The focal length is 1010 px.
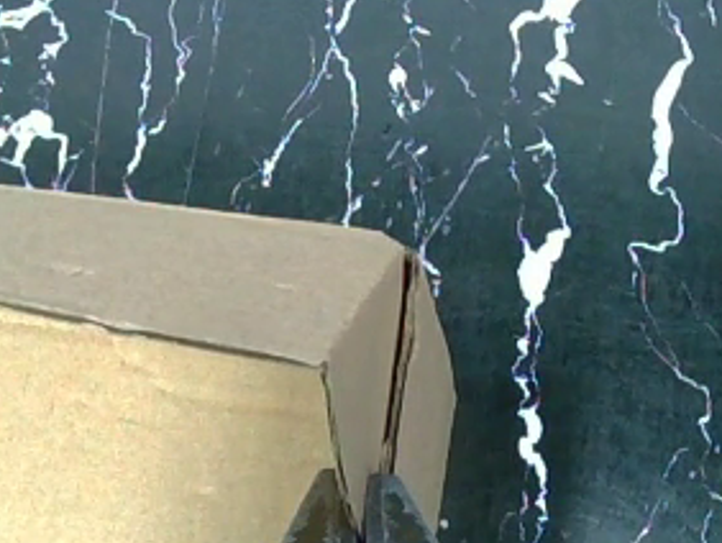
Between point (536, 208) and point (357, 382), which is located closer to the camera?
point (357, 382)

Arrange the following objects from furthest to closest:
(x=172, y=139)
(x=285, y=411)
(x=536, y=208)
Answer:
(x=172, y=139) > (x=536, y=208) > (x=285, y=411)

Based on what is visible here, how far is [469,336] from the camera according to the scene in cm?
33.5

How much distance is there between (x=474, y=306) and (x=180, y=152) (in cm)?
11.9

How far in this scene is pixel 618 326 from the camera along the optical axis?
329mm

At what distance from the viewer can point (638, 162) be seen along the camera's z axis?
34.2 cm

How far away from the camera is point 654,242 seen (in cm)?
33.5

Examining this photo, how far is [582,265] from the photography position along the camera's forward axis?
336mm

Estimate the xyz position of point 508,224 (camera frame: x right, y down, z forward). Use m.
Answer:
(0.050, -0.015, 0.343)

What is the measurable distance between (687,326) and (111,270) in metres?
0.226

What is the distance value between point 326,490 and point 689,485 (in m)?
0.215

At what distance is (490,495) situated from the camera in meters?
0.321

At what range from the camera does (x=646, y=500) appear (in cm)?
31.4

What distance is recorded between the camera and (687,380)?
0.322 metres

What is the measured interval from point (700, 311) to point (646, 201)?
0.041m

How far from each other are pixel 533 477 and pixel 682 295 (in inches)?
3.04

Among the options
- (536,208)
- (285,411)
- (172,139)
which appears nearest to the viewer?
(285,411)

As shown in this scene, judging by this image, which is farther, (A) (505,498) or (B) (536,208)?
(B) (536,208)

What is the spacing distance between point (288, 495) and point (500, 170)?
0.742ft

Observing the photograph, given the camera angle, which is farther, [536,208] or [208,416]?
[536,208]

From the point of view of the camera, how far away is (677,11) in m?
0.354

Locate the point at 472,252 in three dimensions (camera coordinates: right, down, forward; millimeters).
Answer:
(38, -6, 342)

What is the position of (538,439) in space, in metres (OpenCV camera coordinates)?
(0.058, 0.055, 0.323)
